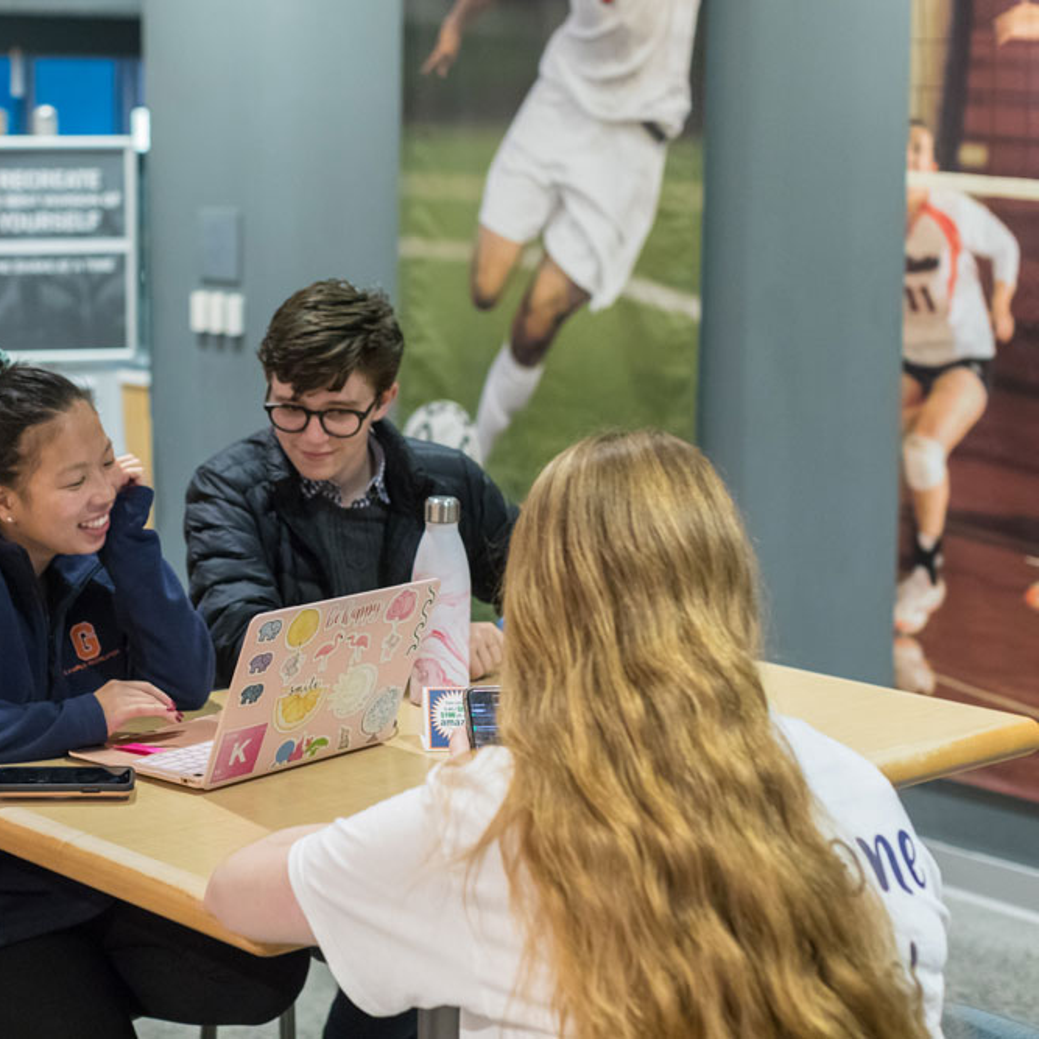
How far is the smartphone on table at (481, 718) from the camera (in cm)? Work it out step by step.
Edge pixels: (481, 686), (481, 748)
Real span ≈ 6.9 cm
Apparent span = 748 - 686 = 62 px
Focal length ≈ 1810 px
Distance = focal length × real span / apparent span = 1810 × 6.9 / 62 = 201.4 cm
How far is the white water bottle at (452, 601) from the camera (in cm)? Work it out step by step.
Edge pixels: (441, 495), (441, 688)
Real span ≈ 23.3 cm
Apparent span = 688 - 495 = 193 px
Distance = focal length × real span / apparent span = 1810 × 23.3 / 193 = 218.5 cm
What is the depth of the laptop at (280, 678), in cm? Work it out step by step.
Edge pixels: (71, 757), (415, 659)
Real span ≈ 38.7 cm
Apparent span = √((415 - 71)² + (757 - 659)²) = 358 px
Distance = focal length × real span / apparent span = 1810 × 38.7 / 358 = 195.7 cm
